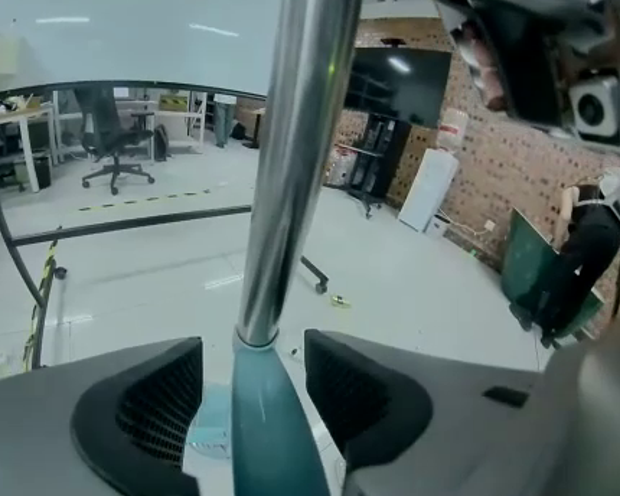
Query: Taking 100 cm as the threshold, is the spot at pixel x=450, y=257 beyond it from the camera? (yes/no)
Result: Yes
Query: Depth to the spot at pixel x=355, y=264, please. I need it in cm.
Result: Roughly 147.1 cm
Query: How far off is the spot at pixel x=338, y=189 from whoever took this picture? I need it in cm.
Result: Roughly 258.1 cm
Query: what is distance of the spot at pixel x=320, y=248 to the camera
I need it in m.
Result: Roughly 1.499 m
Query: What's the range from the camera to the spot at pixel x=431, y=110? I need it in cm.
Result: Roughly 164.1 cm
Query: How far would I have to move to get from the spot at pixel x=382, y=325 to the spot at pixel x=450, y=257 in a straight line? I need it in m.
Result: Roughly 1.407 m
